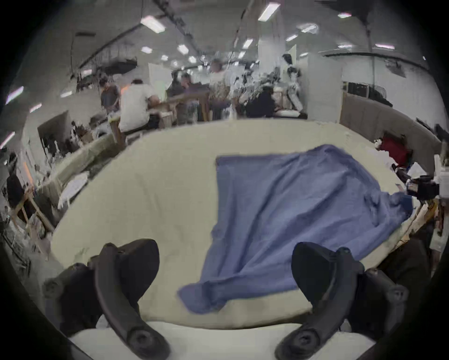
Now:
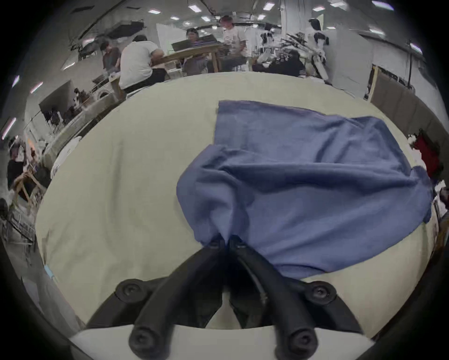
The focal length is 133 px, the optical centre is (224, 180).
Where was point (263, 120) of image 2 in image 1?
[248, 168]
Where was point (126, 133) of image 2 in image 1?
[154, 178]
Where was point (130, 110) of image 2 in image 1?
[145, 158]
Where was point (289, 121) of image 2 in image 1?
[264, 166]
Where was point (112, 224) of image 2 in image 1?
[169, 234]
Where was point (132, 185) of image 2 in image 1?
[177, 211]
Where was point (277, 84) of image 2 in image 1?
[257, 132]
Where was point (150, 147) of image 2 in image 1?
[181, 189]
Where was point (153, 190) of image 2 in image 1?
[194, 213]
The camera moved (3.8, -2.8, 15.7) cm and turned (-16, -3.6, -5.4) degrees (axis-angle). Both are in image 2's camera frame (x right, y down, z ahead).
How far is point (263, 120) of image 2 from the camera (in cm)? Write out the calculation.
Match in image 1: (248, 168)
Lens distortion: too large to triangulate
Depth ≈ 22.3 cm
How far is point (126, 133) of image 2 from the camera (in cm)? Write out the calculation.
Match in image 1: (154, 178)
Lens distortion: too large to triangulate
Depth ≈ 27.2 cm
